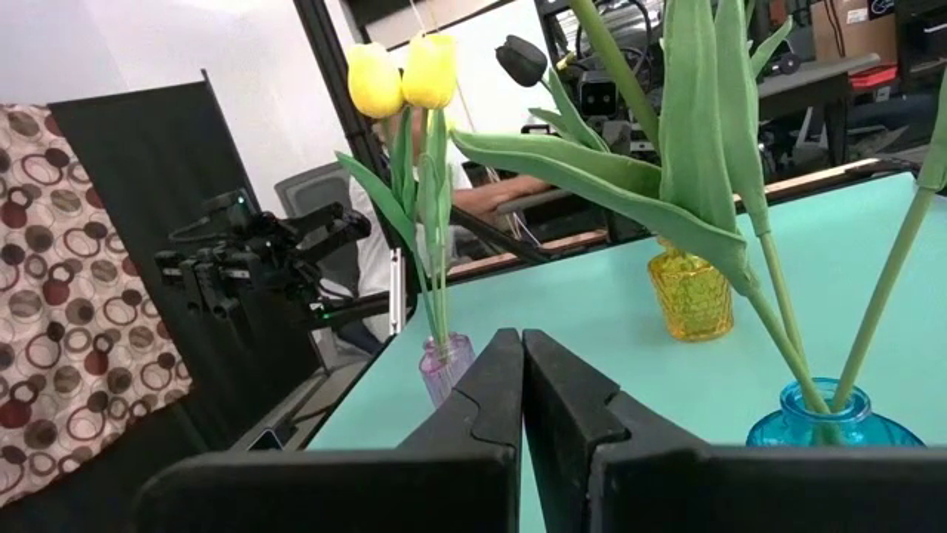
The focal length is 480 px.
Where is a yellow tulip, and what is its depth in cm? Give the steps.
Position in the image: (429, 83)
Endpoints: (404, 71), (455, 71)
Span in pixels = 455 - 404 = 51 px
Real span: about 3.6 cm
Distance from the camera = focal length * real span / span in pixels = 480 * 3.6 / 51 = 33.9 cm
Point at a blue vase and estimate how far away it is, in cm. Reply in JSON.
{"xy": [793, 427], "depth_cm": 19.6}
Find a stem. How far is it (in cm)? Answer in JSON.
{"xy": [922, 200], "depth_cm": 15.8}
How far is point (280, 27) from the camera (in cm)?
305.3
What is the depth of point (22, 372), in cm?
176.1
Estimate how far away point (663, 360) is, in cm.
44.5
